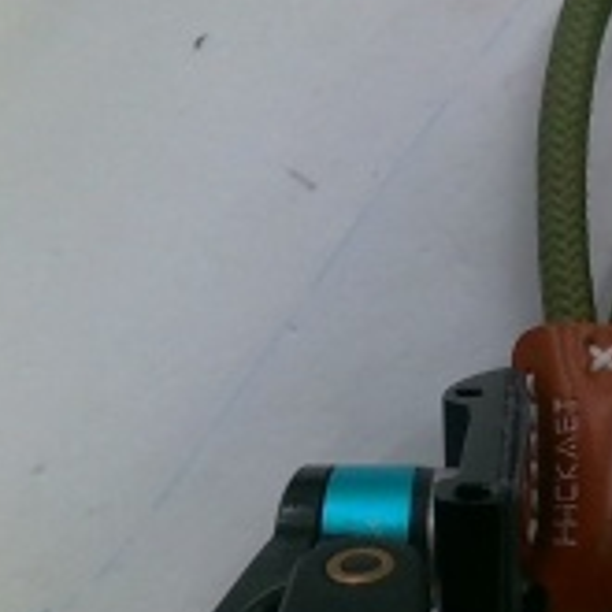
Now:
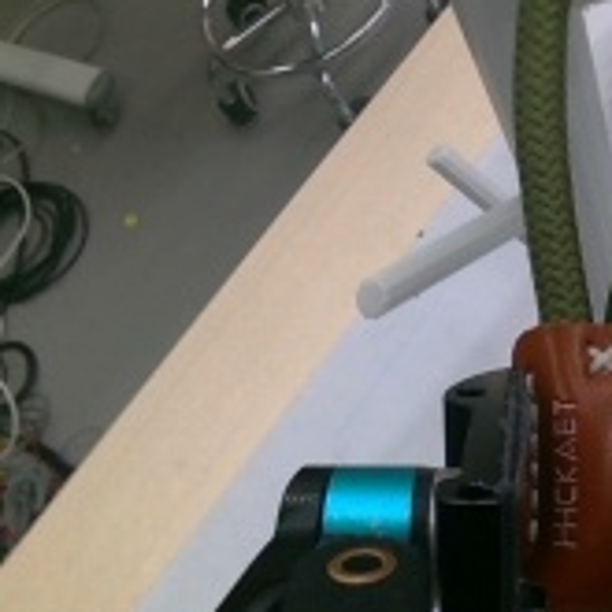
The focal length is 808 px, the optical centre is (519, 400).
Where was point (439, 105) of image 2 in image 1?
out of view
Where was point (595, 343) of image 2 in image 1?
moved
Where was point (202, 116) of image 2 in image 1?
out of view
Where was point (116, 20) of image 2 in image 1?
out of view
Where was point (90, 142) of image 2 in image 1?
out of view
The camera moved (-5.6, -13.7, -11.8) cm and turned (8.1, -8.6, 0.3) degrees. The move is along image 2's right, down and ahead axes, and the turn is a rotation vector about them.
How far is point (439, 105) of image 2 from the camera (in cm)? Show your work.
Match in image 1: out of view, so can't triangulate
Depth by eye ≈ 37.9 cm
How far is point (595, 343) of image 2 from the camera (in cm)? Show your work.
Match in image 1: it moved, so can't triangulate
Depth by eye ≈ 8.8 cm
